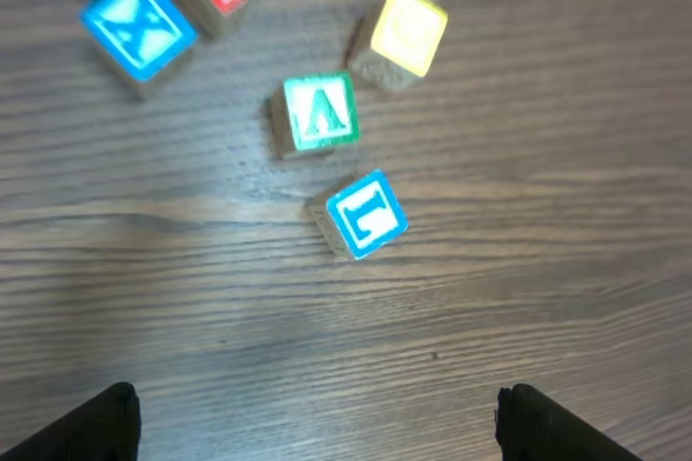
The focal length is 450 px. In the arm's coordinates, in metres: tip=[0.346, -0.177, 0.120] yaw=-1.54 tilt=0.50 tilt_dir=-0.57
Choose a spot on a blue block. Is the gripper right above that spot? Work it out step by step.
Blue block: pixel (364, 209)
Spot straight below the gripper: (237, 306)
Gap right in the picture ~ 0.051 m
Gap up in the picture ~ 0.046 m
Picture right, in the arm's axes = (cos(yaw), sin(yaw)) = (cos(-1.54), sin(-1.54)) = (0.031, -1.000)
Picture up, in the arm's axes = (-sin(yaw), cos(yaw)) = (1.000, 0.031)
Move = gap right * picture right + gap up * picture up = 0.051 * (0.031, -1.000) + 0.046 * (1.000, 0.031) = (0.048, -0.050) m
Target = tip + move = (0.346, -0.177) + (0.048, -0.050) = (0.394, -0.227) m
Length of the move = sqrt(0.048**2 + (-0.050)**2) = 0.069 m
Lined up (within 0.02 m)? 0.069 >= 0.02, so no
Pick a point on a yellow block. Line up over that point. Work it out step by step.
Yellow block: pixel (411, 26)
Spot straight below the gripper: (237, 306)
Gap right in the picture ~ 0.072 m
Gap up in the picture ~ 0.127 m
Picture right, in the arm's axes = (cos(yaw), sin(yaw)) = (cos(-1.54), sin(-1.54)) = (0.031, -1.000)
Picture up, in the arm's axes = (-sin(yaw), cos(yaw)) = (1.000, 0.031)
Move = gap right * picture right + gap up * picture up = 0.072 * (0.031, -1.000) + 0.127 * (1.000, 0.031) = (0.129, -0.068) m
Target = tip + move = (0.346, -0.177) + (0.129, -0.068) = (0.475, -0.245) m
Length of the move = sqrt(0.129**2 + (-0.068)**2) = 0.146 m
Lined up before moving (within 0.02 m)? 0.146 >= 0.02, so no
